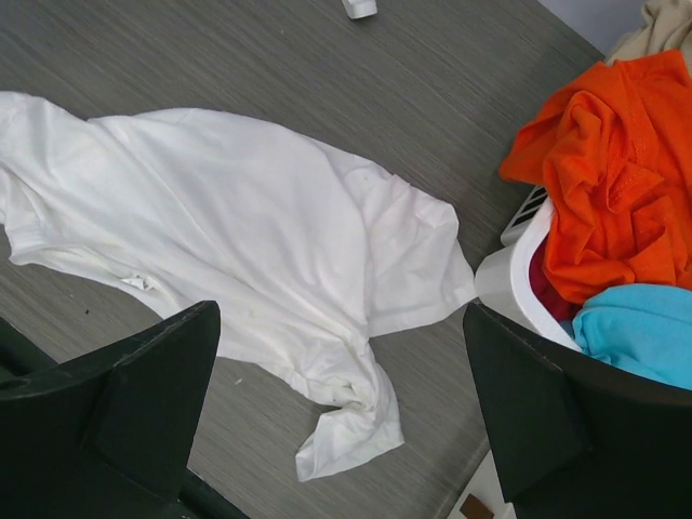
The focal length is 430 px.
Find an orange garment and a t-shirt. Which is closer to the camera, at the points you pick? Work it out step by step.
Orange garment: pixel (607, 145), depth: about 32.4 cm
T-shirt: pixel (178, 208), depth: about 43.9 cm
Compare the depths: 32.4 < 43.9
Closer: orange garment
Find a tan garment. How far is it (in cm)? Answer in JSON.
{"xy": [666, 31], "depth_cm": 36.6}
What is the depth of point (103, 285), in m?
0.440
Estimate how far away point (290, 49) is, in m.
0.502
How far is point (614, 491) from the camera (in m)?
0.069
